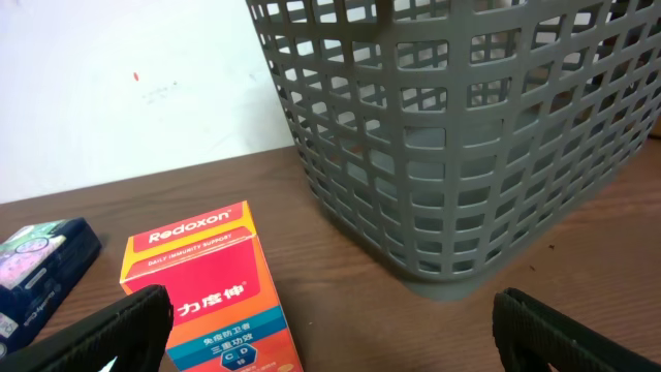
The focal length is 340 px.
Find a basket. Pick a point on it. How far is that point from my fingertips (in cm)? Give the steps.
Where the fingertips would meet: at (329, 305), depth ≈ 9.5 cm
Basket: at (430, 114), depth ≈ 17.0 cm
Forward = object depth - fingertip depth = 17.0 - 9.5 = 7.5 cm
Right of the fingertips ≈ 5.0 cm
Down from the fingertips ≈ -7.1 cm
Distance = sqrt(forward^2 + right^2 + down^2) = sqrt(7.5^2 + 5.0^2 + (-7.1)^2) = 11.5 cm
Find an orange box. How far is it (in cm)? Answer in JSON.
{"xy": [198, 256], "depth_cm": 16.7}
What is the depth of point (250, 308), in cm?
19.4
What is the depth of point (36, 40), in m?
0.487
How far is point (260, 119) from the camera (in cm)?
60.0
